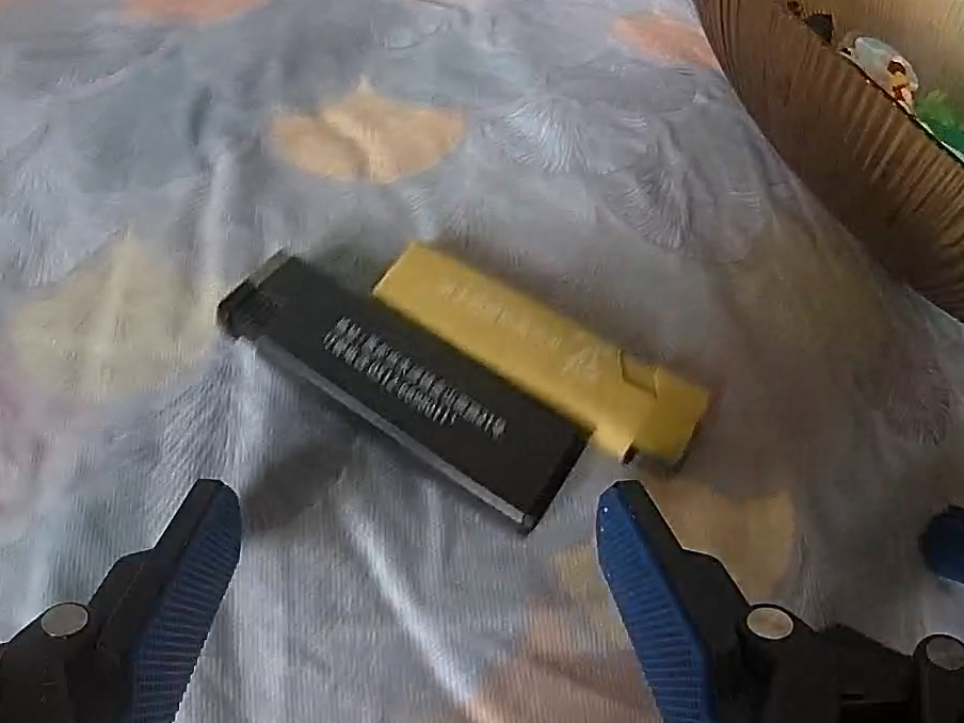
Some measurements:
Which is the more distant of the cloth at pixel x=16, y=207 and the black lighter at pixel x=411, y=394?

The cloth

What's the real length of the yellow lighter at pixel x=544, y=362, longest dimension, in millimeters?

Around 75 mm

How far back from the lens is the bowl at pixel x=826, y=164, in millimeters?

Around 138 mm

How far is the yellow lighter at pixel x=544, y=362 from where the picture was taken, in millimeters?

Around 135 mm

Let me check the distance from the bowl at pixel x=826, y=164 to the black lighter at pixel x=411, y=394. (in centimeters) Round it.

Around 12 cm

